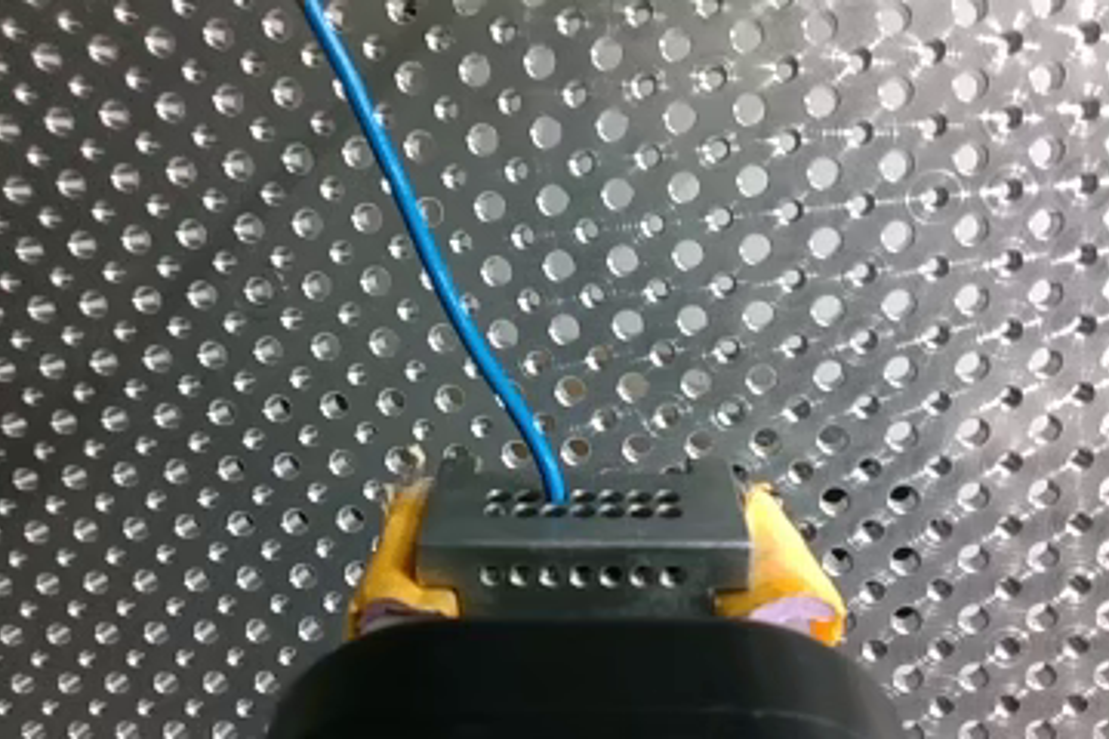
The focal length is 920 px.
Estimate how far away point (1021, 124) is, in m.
0.260
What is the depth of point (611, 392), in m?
0.295
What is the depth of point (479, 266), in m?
0.292
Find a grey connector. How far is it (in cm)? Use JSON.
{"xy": [580, 518], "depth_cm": 12.6}
